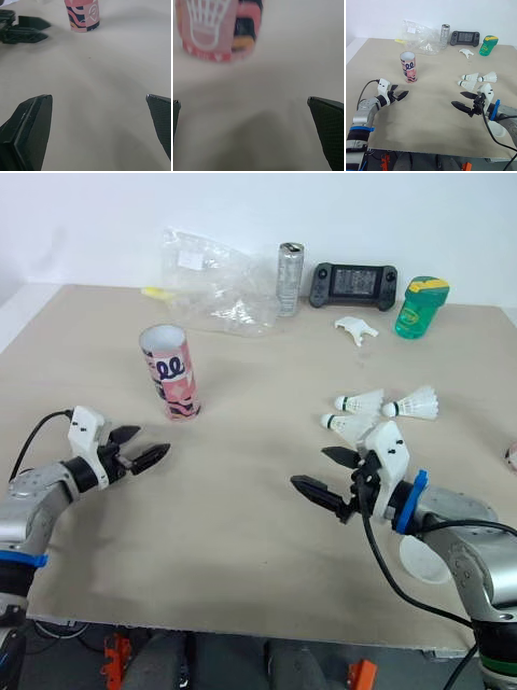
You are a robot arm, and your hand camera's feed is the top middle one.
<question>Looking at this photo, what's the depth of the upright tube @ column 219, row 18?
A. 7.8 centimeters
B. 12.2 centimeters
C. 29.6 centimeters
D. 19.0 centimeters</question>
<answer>B</answer>
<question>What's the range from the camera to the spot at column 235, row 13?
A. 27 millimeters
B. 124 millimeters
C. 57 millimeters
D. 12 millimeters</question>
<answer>B</answer>
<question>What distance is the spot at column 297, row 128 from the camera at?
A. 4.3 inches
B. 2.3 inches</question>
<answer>A</answer>
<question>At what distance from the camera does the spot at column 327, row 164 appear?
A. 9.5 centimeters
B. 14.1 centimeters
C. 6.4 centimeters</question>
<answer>A</answer>
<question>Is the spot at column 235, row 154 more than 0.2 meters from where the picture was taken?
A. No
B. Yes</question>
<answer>A</answer>
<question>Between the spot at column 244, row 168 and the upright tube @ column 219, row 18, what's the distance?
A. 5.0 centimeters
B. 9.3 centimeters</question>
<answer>B</answer>
